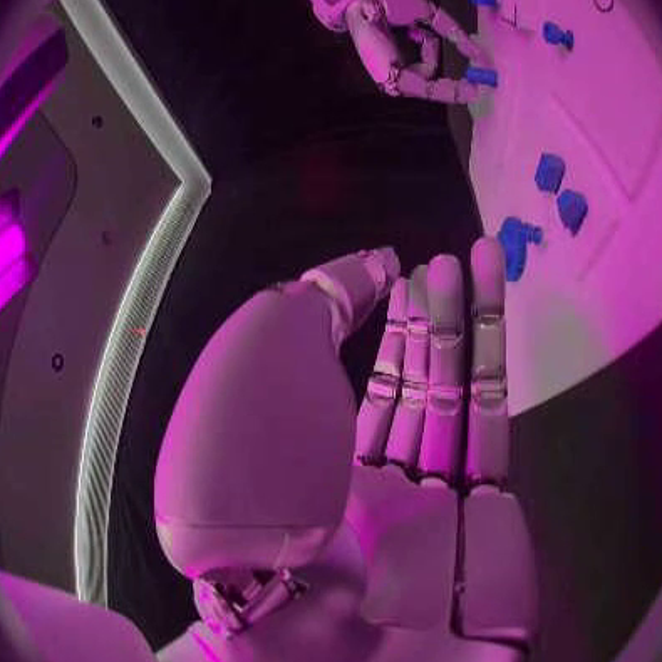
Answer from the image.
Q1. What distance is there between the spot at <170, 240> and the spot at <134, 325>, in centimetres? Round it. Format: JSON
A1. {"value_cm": 51}

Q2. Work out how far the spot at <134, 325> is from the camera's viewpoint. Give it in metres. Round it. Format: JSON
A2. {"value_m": 1.13}

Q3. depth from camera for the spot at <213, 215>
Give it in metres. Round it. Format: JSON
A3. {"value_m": 1.22}

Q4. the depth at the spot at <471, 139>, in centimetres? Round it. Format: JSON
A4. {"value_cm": 30}

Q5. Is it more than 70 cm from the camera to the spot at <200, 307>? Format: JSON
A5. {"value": true}

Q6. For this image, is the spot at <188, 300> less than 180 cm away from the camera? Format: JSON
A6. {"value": true}

